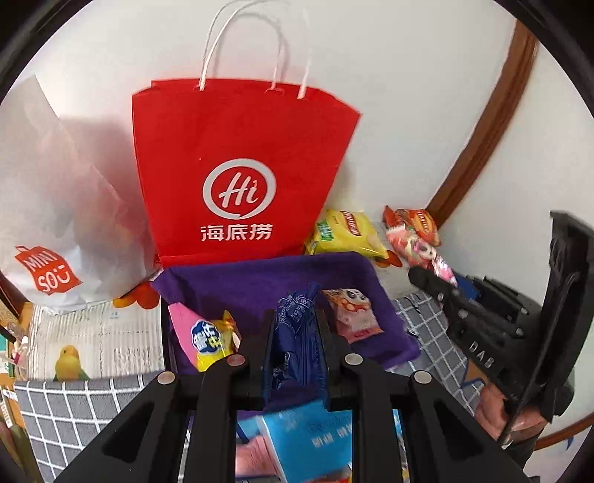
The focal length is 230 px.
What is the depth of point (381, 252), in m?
0.448
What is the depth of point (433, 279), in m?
0.148
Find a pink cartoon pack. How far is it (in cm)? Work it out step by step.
Pixel: (353, 314)
Opposite edges: (344, 288), (363, 339)
Size in the image = sqrt((363 - 344)^2 + (339 - 288)^2) = 54 px
True size ≈ 7.7 cm
Distance from the camera = focal length * true size / size in the image = 230 * 7.7 / 54 = 32.8 cm
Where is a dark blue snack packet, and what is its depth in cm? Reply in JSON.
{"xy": [293, 334], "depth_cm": 11.3}
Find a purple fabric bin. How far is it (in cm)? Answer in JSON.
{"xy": [260, 275], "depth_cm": 34.7}
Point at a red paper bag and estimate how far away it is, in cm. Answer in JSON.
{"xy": [238, 167], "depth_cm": 22.1}
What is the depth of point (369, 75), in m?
0.253
